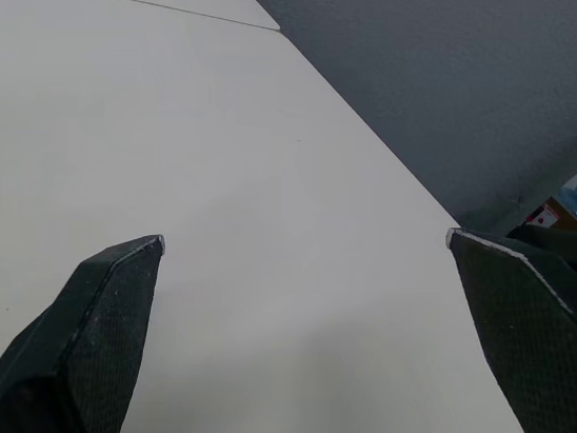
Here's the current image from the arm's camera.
Which would the camera see as farther away: the spot at x=440, y=55 or point x=53, y=309? Answer in a sentence.
Answer: The spot at x=440, y=55 is the more distant one.
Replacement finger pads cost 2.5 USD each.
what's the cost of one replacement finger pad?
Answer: One replacement finger pad costs 2.5 USD.
Depth estimate for point x=314, y=347, please. In inches, please. Roughly is fine. Tell me briefly.
Answer: Roughly 6 inches.
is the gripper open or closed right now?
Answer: Open
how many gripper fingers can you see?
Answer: There are two gripper fingers in view.
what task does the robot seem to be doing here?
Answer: Unclear, nothing is being handled
